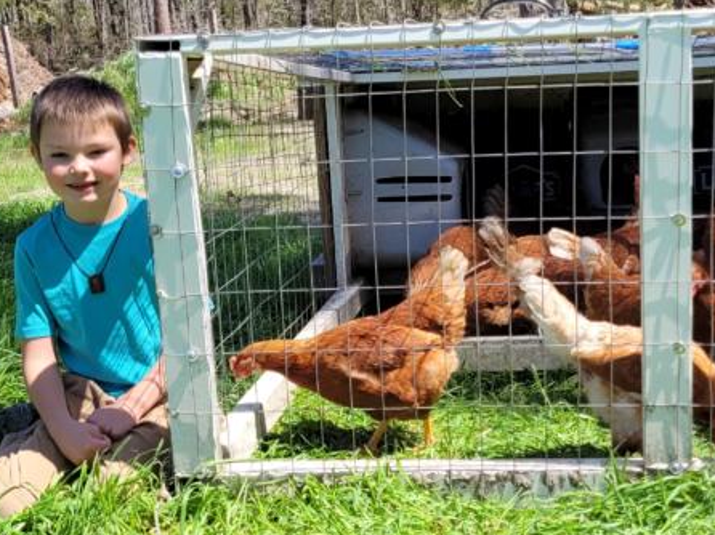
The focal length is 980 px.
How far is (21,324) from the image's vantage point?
2.78 m

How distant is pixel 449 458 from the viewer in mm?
2678

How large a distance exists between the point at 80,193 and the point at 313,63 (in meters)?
1.50

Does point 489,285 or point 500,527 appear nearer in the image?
point 500,527

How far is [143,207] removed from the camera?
9.42 ft

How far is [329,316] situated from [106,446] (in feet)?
4.44

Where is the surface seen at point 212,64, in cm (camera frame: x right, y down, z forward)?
(-37, -52, 256)

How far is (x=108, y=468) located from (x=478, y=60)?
2045 millimetres

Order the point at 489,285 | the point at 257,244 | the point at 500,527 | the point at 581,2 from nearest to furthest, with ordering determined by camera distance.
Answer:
the point at 500,527 < the point at 489,285 < the point at 257,244 < the point at 581,2

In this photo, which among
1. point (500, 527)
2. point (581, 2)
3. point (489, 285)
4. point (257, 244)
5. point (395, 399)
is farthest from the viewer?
point (581, 2)

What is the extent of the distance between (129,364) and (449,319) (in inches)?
36.8

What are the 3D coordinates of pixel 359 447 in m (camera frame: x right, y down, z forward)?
(0.01, 0.56, 3.06)

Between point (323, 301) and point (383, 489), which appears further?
point (323, 301)

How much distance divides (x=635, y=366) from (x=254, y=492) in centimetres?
104

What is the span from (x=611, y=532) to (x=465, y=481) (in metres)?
0.42

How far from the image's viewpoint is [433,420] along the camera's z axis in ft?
10.4

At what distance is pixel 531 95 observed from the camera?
490 cm

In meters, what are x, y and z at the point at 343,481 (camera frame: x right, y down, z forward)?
(-0.03, 0.54, 2.51)

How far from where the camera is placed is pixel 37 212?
25.4 ft

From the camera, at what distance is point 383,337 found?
2759mm

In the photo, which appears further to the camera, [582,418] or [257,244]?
[257,244]

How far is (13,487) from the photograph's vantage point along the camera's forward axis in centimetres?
255

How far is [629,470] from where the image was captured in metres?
2.36
